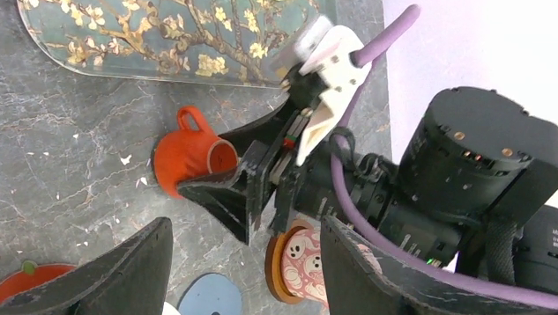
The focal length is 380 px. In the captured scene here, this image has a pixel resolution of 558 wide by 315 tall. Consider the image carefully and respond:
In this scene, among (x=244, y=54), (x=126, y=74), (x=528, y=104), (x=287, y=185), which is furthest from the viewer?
(x=528, y=104)

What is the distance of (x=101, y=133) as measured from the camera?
300 millimetres

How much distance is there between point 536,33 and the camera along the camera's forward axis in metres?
0.68

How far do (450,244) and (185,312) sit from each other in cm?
24.8

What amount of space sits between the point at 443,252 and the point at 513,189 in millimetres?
59

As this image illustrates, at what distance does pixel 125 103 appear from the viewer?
319 millimetres

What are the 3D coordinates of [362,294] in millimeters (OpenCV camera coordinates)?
(20, 33, 93)

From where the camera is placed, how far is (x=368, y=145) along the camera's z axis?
28.03 inches

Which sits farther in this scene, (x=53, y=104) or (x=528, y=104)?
(x=528, y=104)

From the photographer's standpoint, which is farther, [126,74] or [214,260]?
[214,260]

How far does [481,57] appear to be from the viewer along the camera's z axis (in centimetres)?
72.8

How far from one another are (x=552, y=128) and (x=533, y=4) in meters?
0.61

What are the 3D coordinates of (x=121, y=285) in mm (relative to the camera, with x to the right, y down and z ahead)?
(-37, 30, 84)

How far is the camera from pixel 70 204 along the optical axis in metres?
0.28

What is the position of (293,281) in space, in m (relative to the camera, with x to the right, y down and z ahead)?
(0.016, 0.148, 0.451)

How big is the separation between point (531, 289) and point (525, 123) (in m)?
0.09

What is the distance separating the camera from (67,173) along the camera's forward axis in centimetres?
27.6

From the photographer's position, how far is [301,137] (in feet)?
0.75

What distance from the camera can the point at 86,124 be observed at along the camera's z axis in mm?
290

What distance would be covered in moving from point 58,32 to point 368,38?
57.5 cm

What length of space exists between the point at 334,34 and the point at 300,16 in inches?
13.89

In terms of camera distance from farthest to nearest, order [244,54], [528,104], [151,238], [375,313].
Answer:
[528,104] → [244,54] → [151,238] → [375,313]

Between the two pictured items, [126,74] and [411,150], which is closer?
[411,150]
